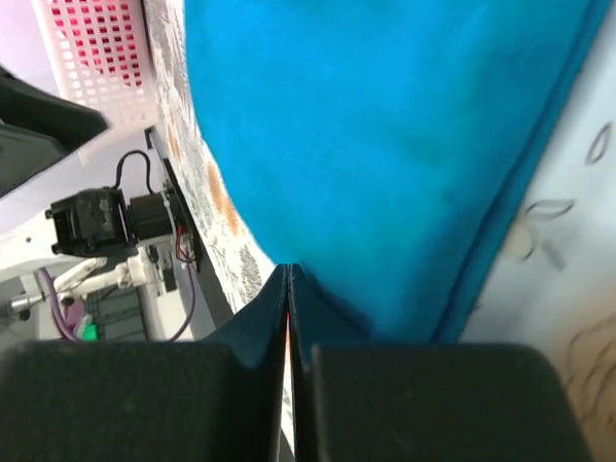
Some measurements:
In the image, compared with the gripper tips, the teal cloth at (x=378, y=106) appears higher.
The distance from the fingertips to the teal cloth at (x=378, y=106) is 78 mm.
